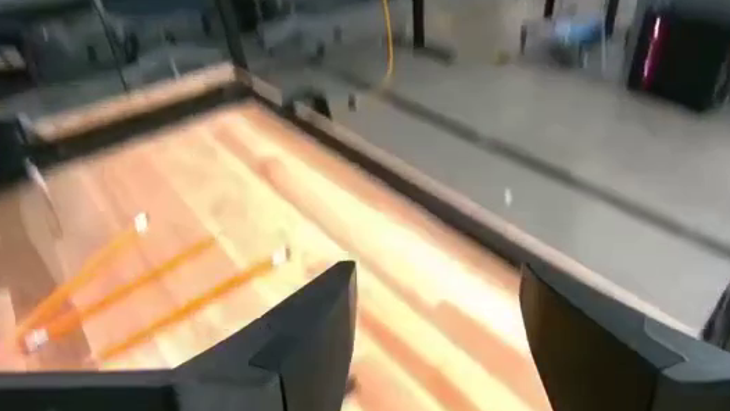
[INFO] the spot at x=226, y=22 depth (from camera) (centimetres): 293
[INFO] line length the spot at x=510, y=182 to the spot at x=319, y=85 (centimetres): 156
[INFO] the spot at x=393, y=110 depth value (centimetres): 262
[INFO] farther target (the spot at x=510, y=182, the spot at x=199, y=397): spot at x=510, y=182
